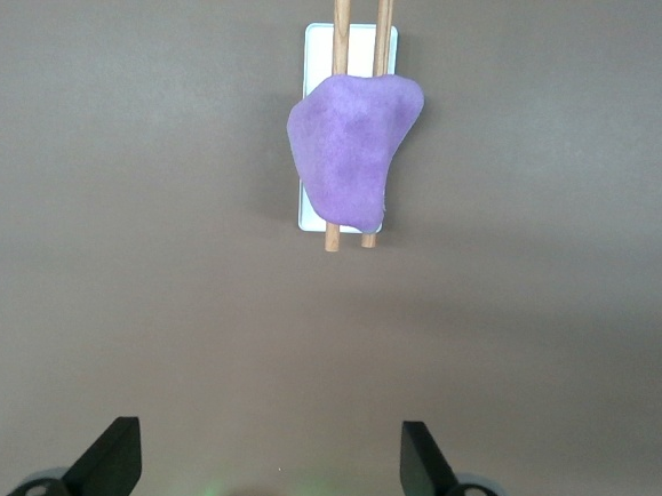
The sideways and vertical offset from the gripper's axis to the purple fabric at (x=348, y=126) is 2.2 inches right and 7.2 inches up.
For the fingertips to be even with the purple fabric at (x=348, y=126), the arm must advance 10.3 inches.
